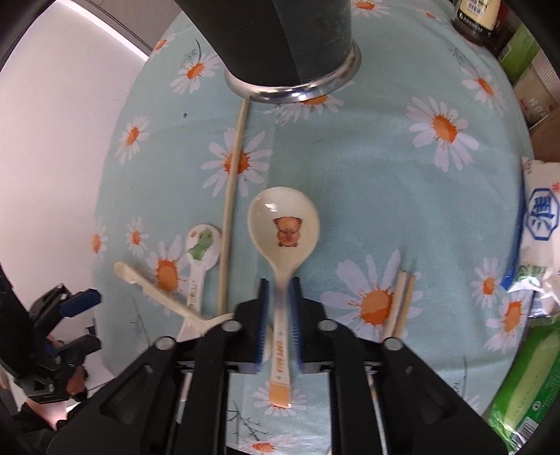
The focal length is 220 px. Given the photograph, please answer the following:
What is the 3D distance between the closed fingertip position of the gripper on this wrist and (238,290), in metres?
0.030

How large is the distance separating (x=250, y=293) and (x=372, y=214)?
0.303 ft

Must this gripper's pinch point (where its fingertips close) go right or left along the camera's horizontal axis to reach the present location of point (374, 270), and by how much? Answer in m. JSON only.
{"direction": "right", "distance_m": 0.057}

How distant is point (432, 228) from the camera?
10.9cm

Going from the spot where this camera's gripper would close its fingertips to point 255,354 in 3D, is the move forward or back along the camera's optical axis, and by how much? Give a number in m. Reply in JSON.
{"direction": "back", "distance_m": 0.063}

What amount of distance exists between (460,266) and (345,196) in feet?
0.305

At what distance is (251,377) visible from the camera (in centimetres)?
13.4

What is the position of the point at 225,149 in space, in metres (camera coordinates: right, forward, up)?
(-0.039, 0.148, 0.061)

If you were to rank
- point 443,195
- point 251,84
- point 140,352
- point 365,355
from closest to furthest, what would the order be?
point 365,355
point 443,195
point 251,84
point 140,352

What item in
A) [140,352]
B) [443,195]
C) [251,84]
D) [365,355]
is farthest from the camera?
[140,352]

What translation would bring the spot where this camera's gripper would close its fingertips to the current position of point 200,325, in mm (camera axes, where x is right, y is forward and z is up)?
(-55, 4, -29)

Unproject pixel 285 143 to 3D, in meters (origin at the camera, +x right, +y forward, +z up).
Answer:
(0.005, 0.136, 0.060)

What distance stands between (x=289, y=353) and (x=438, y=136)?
0.597ft

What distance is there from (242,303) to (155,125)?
0.637ft

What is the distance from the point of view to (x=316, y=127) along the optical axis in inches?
5.17

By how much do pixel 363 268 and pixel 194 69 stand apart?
0.797 feet

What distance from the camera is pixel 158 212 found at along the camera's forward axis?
0.162 meters

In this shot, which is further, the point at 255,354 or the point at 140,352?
the point at 140,352

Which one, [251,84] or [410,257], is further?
[251,84]

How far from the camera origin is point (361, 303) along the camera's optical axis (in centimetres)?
11.9

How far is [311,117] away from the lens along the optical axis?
13.2cm

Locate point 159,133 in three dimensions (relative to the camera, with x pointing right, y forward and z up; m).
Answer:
(-0.115, 0.170, 0.096)

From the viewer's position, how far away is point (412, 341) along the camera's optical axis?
4.24 inches

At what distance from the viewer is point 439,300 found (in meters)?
0.105

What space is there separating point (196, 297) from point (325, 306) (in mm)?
89

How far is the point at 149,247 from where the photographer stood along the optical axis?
163 millimetres

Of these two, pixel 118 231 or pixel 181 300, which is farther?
pixel 118 231
